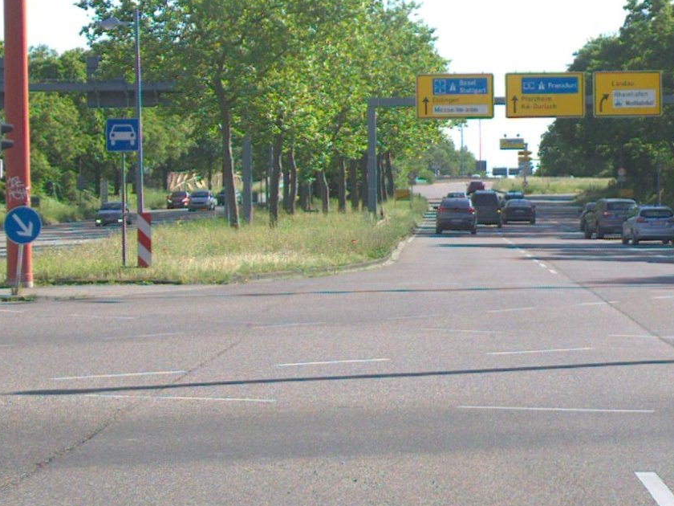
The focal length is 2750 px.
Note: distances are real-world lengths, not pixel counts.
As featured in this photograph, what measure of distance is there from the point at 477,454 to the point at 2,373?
8.69 m

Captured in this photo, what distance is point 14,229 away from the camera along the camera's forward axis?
4687 centimetres

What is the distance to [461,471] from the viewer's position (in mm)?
15659

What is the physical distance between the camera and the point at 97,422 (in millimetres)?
18972

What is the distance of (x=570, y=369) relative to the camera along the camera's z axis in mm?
25058

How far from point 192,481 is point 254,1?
65.3 meters

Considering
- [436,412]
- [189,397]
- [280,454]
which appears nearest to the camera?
[280,454]

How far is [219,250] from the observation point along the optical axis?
183 feet

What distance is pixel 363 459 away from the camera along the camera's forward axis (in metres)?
16.5

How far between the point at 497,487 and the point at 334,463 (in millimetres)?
1478

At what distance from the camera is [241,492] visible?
574 inches

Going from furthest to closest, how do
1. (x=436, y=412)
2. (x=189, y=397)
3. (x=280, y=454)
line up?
(x=189, y=397) → (x=436, y=412) → (x=280, y=454)

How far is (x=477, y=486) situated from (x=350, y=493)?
764 mm

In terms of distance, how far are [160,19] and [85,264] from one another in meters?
21.9

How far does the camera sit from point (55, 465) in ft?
53.0

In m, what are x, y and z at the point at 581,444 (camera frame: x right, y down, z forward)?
(1.55, 1.20, 17.42)

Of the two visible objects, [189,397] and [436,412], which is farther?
[189,397]

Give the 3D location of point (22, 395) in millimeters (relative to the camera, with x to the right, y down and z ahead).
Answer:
(-2425, 1090, 21255)

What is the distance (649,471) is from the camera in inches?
616

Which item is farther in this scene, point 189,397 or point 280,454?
point 189,397

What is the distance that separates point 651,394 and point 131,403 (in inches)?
165

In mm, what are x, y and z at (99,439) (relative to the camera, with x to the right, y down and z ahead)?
(-1538, 1200, 17825)
